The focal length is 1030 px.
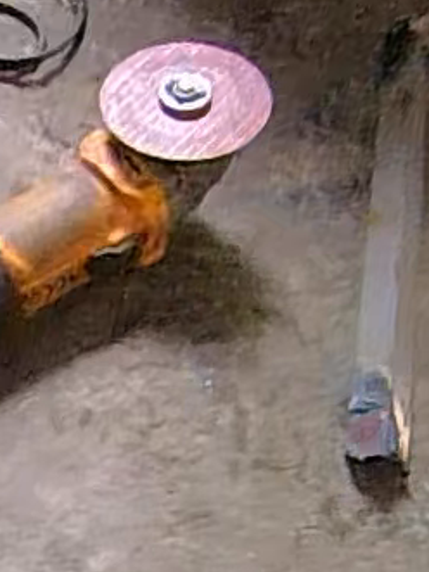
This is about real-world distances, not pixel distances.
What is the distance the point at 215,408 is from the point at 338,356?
8.5 cm

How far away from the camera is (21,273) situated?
562 millimetres

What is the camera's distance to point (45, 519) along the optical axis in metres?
0.530

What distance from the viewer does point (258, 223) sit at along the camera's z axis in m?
0.682

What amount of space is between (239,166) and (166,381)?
0.189 metres

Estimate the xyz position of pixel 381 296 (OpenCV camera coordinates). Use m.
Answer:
(0.103, 0.007, 0.649)

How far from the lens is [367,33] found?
2.676 ft

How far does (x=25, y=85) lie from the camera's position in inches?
29.00

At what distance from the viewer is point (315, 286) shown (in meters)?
0.650

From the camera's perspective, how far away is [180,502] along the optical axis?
1.792ft

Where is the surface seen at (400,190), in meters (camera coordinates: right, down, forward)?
(0.123, -0.062, 0.710)

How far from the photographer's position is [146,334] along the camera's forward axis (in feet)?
1.979

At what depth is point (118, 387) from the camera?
581 millimetres

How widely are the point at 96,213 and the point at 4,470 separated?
0.152 m

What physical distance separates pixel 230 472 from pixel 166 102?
0.693 ft

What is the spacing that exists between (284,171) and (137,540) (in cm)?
29.6

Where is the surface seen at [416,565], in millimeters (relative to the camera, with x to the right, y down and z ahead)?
(108, 150, 547)

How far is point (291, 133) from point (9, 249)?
27.1cm
